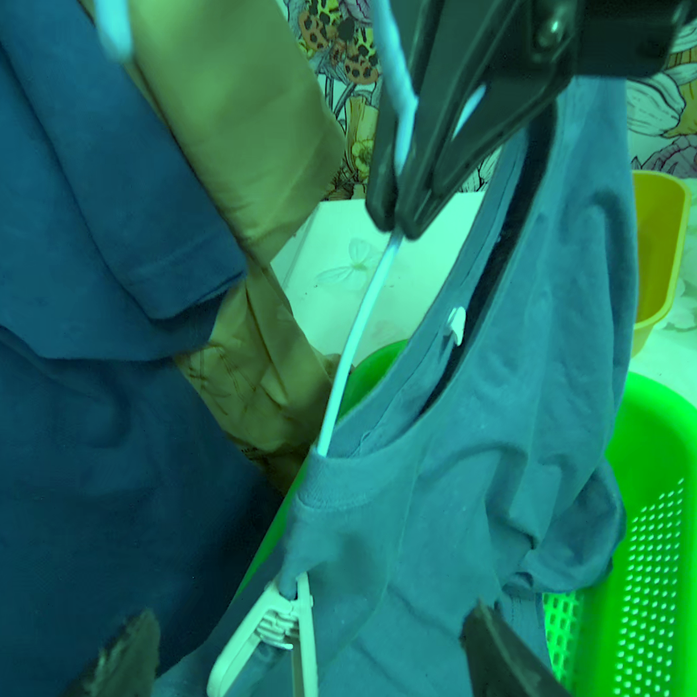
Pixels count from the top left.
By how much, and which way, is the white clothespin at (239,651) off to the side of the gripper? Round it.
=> It's 1 inch left.
